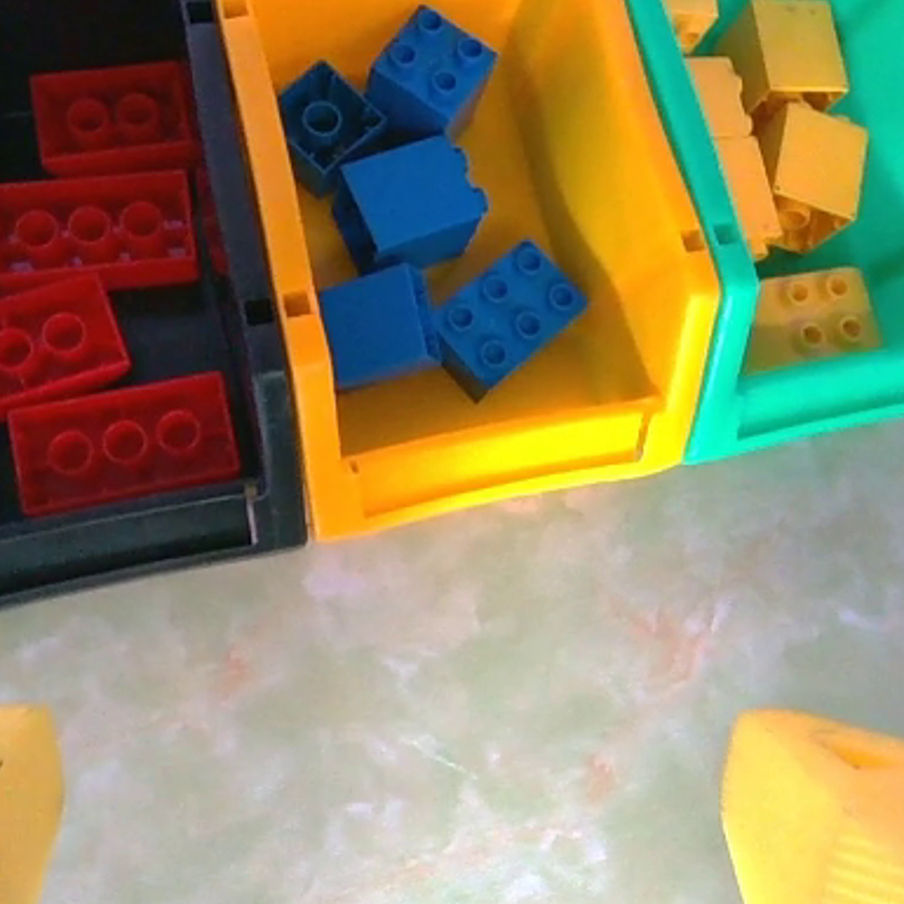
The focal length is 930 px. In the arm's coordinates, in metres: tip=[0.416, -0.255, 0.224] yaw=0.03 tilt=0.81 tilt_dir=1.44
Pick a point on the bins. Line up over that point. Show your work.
Bins: pixel (487, 468)
Going straight down, the gripper lands at: (287, 685)
Error right in the image ≈ 0.055 m
Error up in the image ≈ 0.062 m
Image right, in the arm's axes = (cos(yaw), sin(yaw)) = (cos(0.03), sin(0.03)) = (1.000, 0.030)
Image up, in the arm's axes = (-sin(yaw), cos(yaw)) = (-0.030, 1.000)
Move = error right × image right + error up × image up = 0.055 × (1.000, 0.030) + 0.062 × (-0.030, 1.000) = (0.053, 0.064) m
Goal = tip + move = (0.416, -0.255) + (0.053, 0.064) = (0.469, -0.191) m
Length of the move = √(0.053² + 0.064²) = 0.083 m
Lined up already (within 0.02 m)? 0.083 ≥ 0.02, so no
